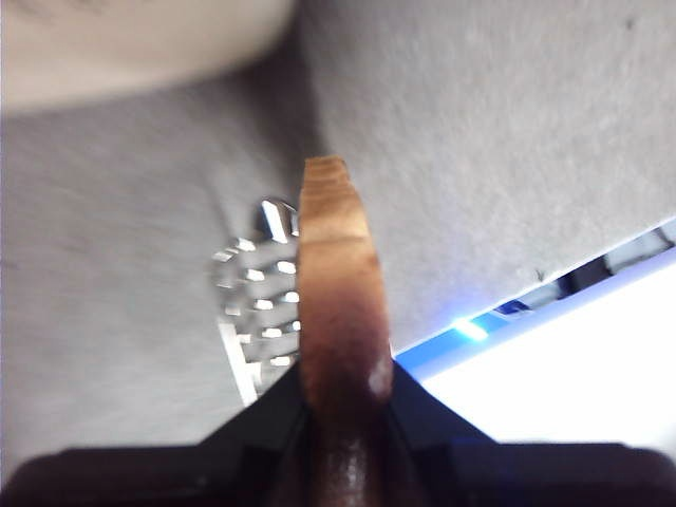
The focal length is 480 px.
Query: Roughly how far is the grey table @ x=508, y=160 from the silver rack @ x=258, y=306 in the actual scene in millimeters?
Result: 178
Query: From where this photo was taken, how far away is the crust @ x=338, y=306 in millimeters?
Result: 87
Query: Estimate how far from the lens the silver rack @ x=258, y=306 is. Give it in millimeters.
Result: 290
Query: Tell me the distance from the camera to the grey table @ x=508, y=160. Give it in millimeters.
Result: 297
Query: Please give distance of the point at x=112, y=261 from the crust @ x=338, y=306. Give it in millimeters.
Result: 226
